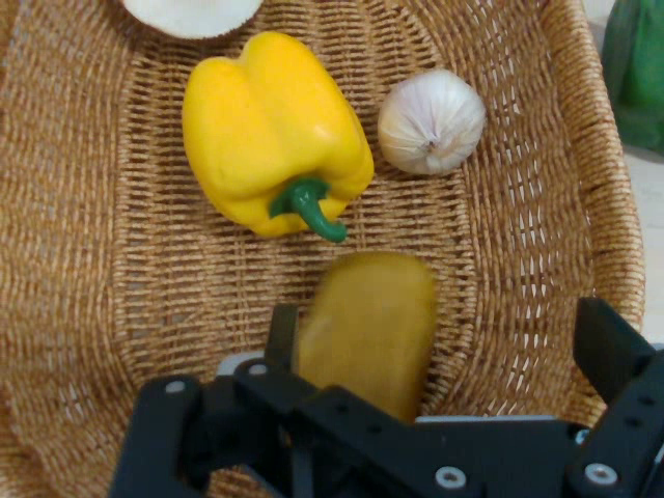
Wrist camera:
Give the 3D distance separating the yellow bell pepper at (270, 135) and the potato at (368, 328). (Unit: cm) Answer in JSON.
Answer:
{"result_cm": 8.9}
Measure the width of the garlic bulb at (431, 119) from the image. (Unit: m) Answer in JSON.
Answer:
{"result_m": 0.046}
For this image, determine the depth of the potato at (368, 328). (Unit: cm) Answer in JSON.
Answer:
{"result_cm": 26.2}
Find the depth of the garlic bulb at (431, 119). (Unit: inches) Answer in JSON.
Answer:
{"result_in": 11.0}
